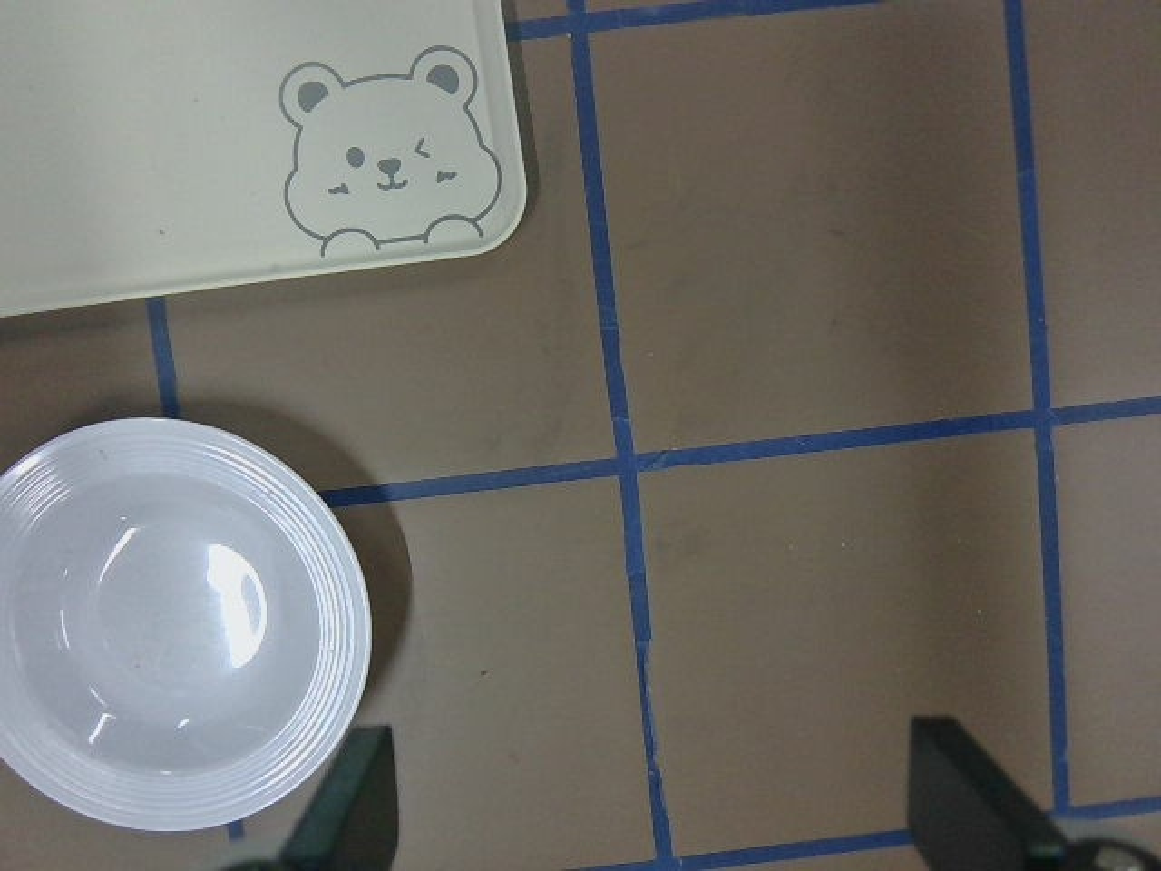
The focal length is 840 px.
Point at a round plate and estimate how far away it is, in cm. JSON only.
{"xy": [347, 637], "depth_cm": 45.0}
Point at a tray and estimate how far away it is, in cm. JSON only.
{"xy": [182, 146], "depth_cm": 44.4}
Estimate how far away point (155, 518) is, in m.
0.457
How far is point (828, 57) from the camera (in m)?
0.452
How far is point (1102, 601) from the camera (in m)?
0.488
